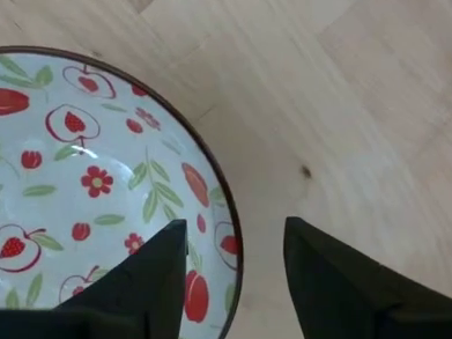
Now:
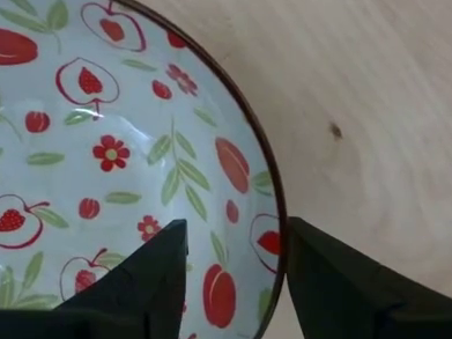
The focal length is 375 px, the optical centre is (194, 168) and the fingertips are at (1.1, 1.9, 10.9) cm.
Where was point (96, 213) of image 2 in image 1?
[87, 235]
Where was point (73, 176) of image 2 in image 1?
[65, 204]
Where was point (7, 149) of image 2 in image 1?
[6, 185]
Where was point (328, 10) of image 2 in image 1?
[299, 73]
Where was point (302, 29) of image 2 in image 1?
[277, 88]
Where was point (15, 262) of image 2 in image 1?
[18, 283]
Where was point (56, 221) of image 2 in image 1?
[52, 245]
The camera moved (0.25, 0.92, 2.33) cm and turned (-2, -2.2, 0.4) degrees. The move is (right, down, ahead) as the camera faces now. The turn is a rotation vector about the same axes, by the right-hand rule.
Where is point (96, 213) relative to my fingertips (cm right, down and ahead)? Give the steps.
In image 1: (87, 235)
Lens distortion: small
Without the rotation = (87, 235) rotated by (2, 2.2, -0.4) degrees = (103, 222)
Disparity in y = 222 - 213 = 9 px, too small to triangulate
Depth ≈ 14.2 cm
Right of the camera = (x - centre x) · depth / focal length = (96 - 194) · 14.2 / 375 = -3.7 cm
Down from the camera = (y - centre y) · depth / focal length = (213 - 168) · 14.2 / 375 = 1.7 cm
Offset = (right, down, depth) - fingertips = (-3.7, 1.7, 14.2) - (1.1, 1.9, 10.9) = (-4.8, -0.2, 3.3) cm
Would closing now pinch that exact spot? no
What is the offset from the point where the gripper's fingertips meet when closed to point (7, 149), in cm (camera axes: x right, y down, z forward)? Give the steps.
In image 1: (6, 185)
Lens distortion: small
Without the rotation = (6, 185) rotated by (2, 2.2, -0.4) degrees = (24, 173)
Disparity in y = 173 - 149 = 24 px
Pixels from centre = 173 - 168 = 5 px
Depth = (focal length · move down - pixels from centre · move ahead) / disparity = (375 · 0.92 - 5 · 2.33) / 24 = (345 - 11.65) / 24 = 333.35 / 24 = 13.9 cm
Right of the camera = (x - centre x) · depth / focal length = (7 - 194) · 13.9 / 375 = -6.9 cm
Down from the camera = (y - centre y) · depth / focal length = (149 - 168) · 13.9 / 375 = -0.7 cm
Offset = (right, down, depth) - fingertips = (-6.9, -0.7, 13.9) - (1.1, 1.9, 10.9) = (-8.0, -2.6, 3.0) cm
Would closing now pinch that exact spot? no
